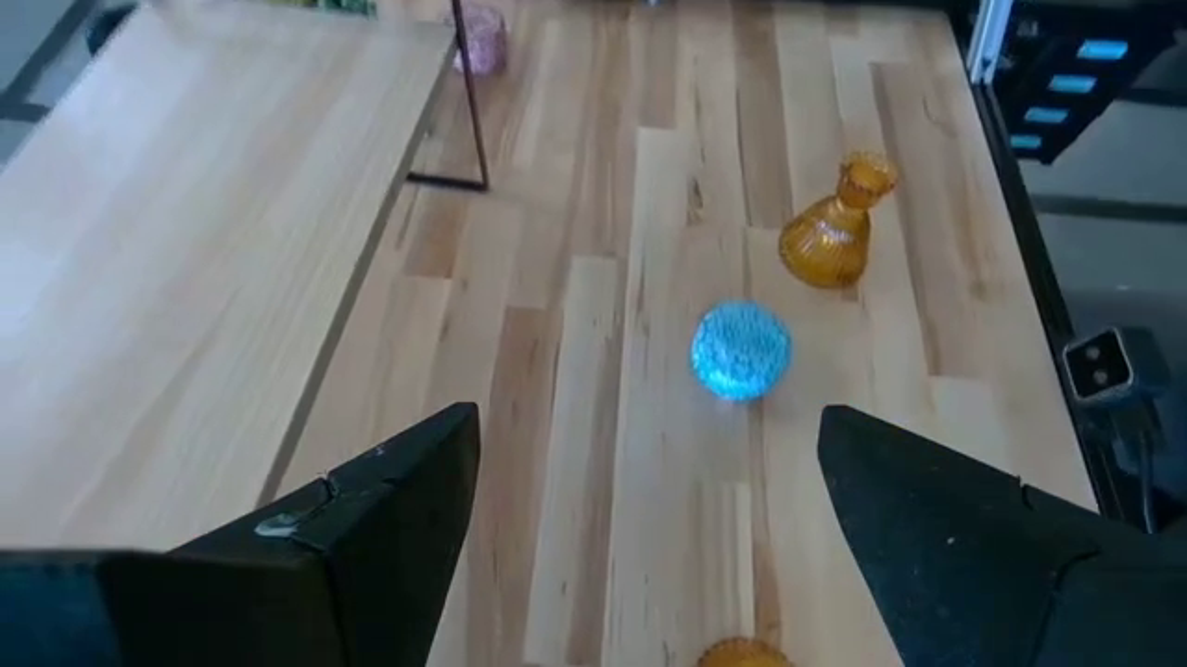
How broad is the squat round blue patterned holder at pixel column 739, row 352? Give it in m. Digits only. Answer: 0.06
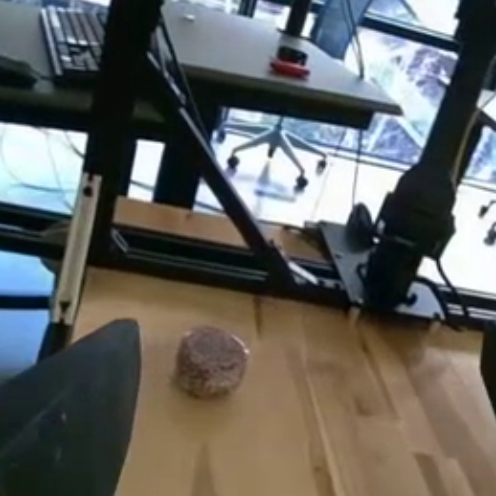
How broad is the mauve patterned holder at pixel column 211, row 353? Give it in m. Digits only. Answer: 0.06
